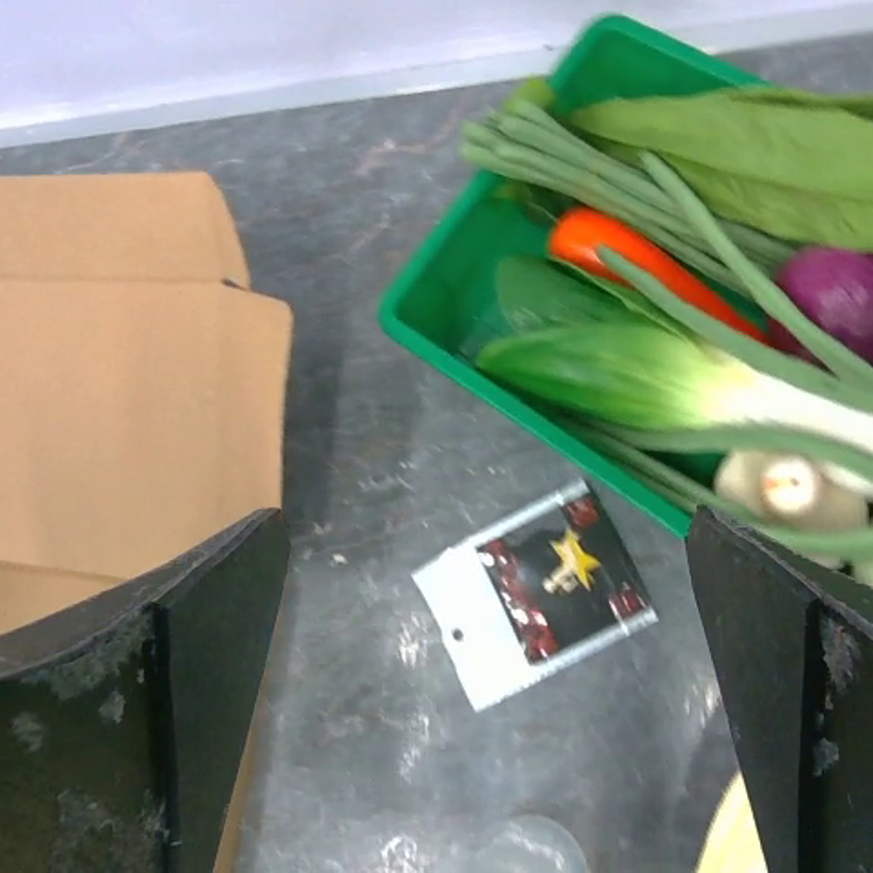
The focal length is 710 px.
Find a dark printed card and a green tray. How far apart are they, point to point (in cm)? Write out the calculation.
Dark printed card: at (561, 571), depth ≈ 43.3 cm
Green tray: at (439, 310), depth ≈ 46.9 cm
Difference in the image plane ≈ 18.3 cm
Depth difference = 46.9 − 43.3 = 3.6 cm
Total distance = √(difference in the image plane² + depth difference²) = √(18.3² + 3.6²) = 18.7 cm
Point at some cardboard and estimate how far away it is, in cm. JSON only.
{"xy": [100, 371], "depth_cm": 43.2}
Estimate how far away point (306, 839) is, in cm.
43.9
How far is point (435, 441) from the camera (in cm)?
47.4
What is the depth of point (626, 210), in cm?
42.9
